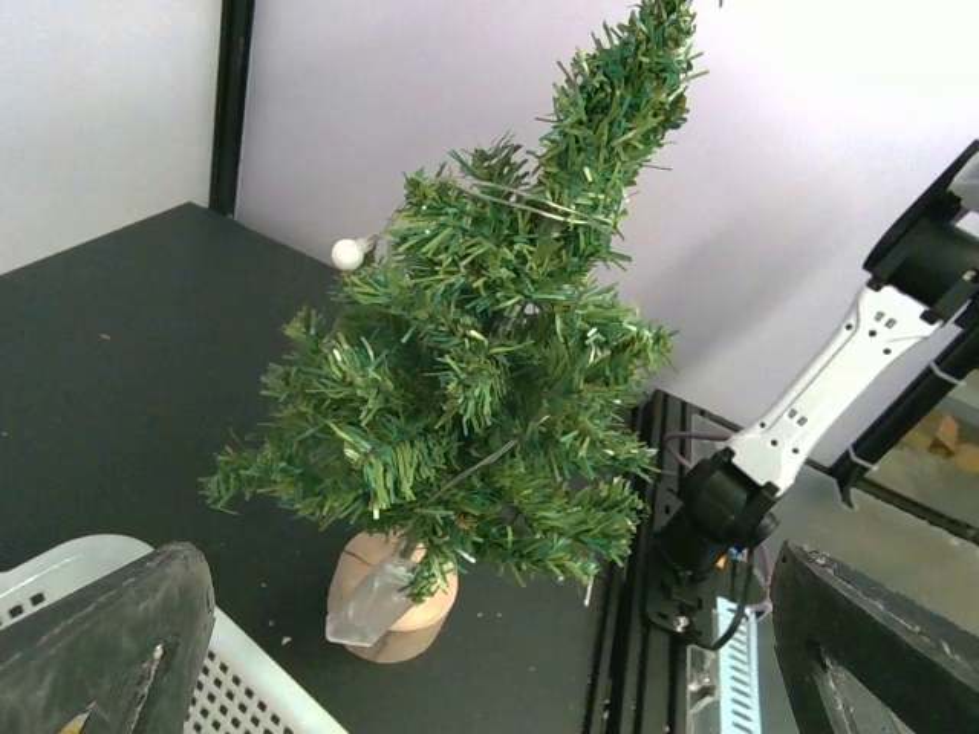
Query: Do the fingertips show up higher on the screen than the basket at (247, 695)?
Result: yes
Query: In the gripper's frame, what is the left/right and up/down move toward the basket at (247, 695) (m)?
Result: 0.139 left, 0.233 down
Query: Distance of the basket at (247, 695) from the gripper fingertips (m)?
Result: 0.308
